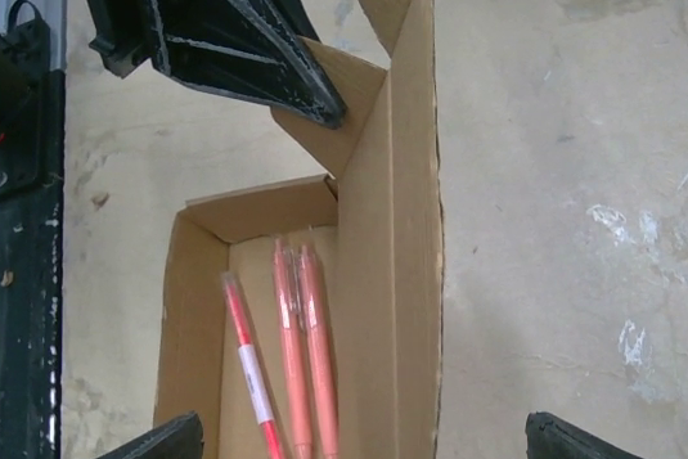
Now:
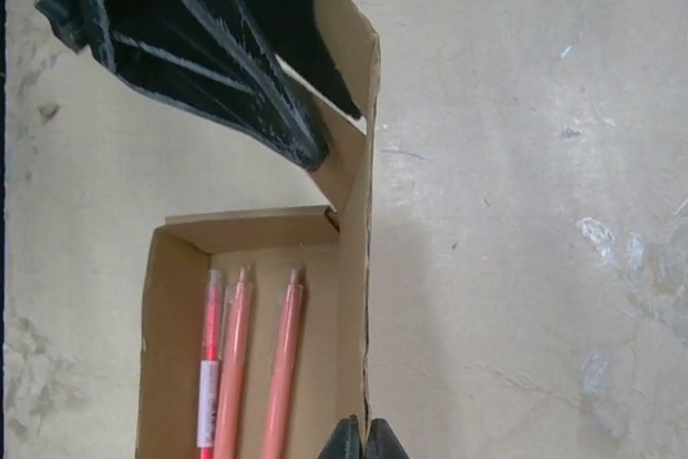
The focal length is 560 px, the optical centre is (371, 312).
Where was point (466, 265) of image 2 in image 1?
[488, 265]
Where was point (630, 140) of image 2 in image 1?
[622, 135]
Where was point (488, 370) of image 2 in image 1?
[526, 357]
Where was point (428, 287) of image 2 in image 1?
[456, 290]
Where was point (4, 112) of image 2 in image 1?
[63, 207]
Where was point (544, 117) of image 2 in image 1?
[539, 130]
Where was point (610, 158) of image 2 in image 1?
[606, 152]
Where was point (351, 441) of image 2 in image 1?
on the gripper
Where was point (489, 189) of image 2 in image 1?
[499, 197]
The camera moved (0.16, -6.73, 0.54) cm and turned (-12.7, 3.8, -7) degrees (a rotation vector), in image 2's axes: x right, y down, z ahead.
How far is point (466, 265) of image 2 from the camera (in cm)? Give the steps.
Match in image 1: (488, 265)
Lens distortion: small
Corrected for the turn = (488, 265) rotated by (12.7, -3.8, 7) degrees = (466, 150)
Disparity in y = 150 - 265 = -115 px
Pixels from centre = 150 - 312 = -162 px
Depth = (focal length * move down - pixels from centre * move ahead) / disparity = (560 * (-6.73) - (-162) * 0.54) / (-115) = (-3768.8 - (-87.48)) / (-115) = -3681.32 / (-115) = 32.0 cm
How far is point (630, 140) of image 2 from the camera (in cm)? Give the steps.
Match in image 1: (622, 135)
Lens distortion: small
Corrected for the turn = (622, 135) rotated by (12.7, -3.8, 7) degrees = (628, 27)
Disparity in y = 27 - 140 = -113 px
Pixels from centre = 27 - 312 = -285 px
Depth = (focal length * move down - pixels from centre * move ahead) / disparity = (560 * (-6.73) - (-285) * 0.54) / (-113) = (-3768.8 - (-153.9)) / (-113) = -3614.9 / (-113) = 32.0 cm
